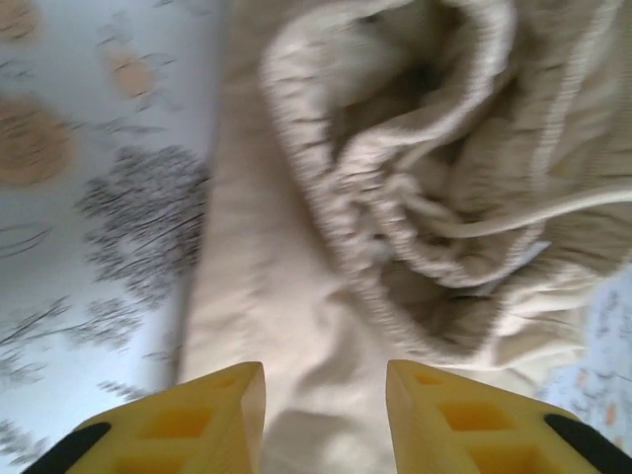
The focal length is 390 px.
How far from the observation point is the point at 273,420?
0.16 meters

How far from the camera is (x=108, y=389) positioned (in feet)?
0.43

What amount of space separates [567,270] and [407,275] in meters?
0.06

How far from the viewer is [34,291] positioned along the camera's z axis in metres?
0.12

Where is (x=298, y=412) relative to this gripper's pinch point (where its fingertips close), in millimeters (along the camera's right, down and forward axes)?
(-11, 43, 76)

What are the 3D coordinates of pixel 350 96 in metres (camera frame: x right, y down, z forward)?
(0.012, -0.057, 0.155)

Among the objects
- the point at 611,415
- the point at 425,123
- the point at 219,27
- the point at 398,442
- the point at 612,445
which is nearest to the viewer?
the point at 612,445

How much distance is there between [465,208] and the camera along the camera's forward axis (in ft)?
0.55

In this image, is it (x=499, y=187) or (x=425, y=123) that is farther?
(x=499, y=187)

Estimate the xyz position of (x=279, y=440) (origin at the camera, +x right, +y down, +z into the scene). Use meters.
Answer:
(-0.017, 0.088, 0.165)

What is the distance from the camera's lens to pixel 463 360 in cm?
13.0

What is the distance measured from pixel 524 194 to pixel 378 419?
11.7 cm

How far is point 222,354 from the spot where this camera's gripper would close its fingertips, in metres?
0.07

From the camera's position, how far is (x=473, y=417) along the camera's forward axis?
0.07 m

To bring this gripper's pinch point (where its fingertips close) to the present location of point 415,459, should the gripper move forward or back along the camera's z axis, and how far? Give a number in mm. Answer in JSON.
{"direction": "back", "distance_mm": 23}

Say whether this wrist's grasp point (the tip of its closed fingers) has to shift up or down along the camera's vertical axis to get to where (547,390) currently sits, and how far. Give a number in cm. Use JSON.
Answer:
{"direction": "down", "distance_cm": 7.8}

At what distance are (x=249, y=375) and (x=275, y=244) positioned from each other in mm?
87

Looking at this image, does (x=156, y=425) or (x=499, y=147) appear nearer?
(x=156, y=425)

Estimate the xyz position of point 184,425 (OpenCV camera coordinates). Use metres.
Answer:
(-0.026, 0.035, 0.072)

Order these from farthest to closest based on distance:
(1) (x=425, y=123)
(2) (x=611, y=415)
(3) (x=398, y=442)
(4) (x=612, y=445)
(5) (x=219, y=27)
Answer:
(2) (x=611, y=415)
(5) (x=219, y=27)
(1) (x=425, y=123)
(3) (x=398, y=442)
(4) (x=612, y=445)

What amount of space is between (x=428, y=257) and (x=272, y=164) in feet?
0.24

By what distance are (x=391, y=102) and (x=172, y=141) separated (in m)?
0.10

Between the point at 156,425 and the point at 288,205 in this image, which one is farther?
the point at 288,205

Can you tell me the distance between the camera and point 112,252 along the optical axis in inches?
5.22

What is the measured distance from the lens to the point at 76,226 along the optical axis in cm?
12.7

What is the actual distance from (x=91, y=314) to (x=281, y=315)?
0.236 feet

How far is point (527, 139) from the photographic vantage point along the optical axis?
0.14 meters
